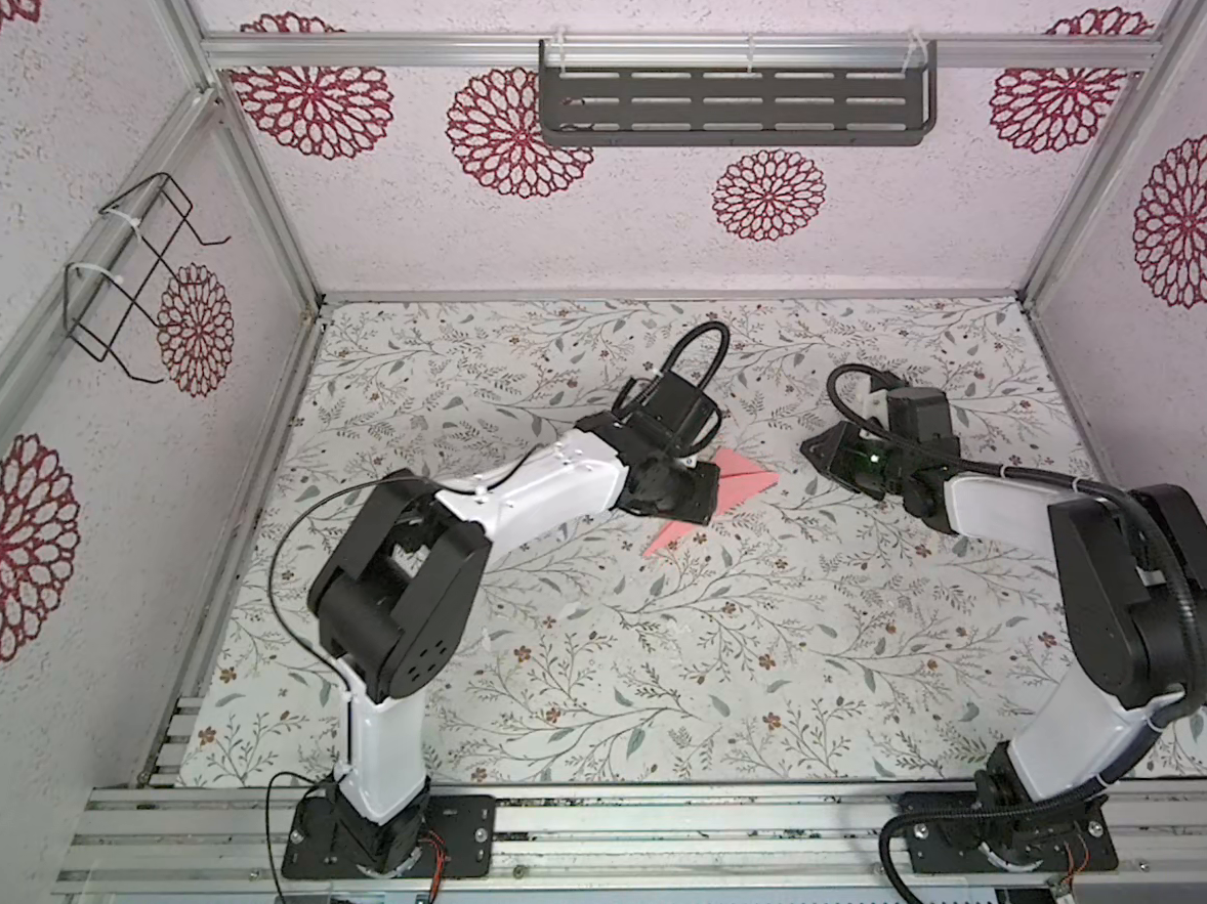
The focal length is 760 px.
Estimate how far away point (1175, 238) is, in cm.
96.5
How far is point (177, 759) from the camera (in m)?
0.811
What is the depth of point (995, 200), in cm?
115.6
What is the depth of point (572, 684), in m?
0.855
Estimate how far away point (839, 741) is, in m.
0.818
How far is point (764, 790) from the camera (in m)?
0.791
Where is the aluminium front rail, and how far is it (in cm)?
(160, 838), 76.6 cm
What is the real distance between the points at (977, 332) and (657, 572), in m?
0.647
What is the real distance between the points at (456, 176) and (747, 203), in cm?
43.6
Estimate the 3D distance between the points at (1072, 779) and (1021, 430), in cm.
56.1
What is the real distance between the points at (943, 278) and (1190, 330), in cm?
39.0
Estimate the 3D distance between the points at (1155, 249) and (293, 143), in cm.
117.7
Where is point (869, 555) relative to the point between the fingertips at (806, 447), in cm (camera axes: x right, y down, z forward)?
7.1, 13.1, -3.3
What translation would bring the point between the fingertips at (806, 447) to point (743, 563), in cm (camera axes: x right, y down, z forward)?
-8.8, 13.9, -4.2
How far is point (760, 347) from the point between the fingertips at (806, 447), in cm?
23.7
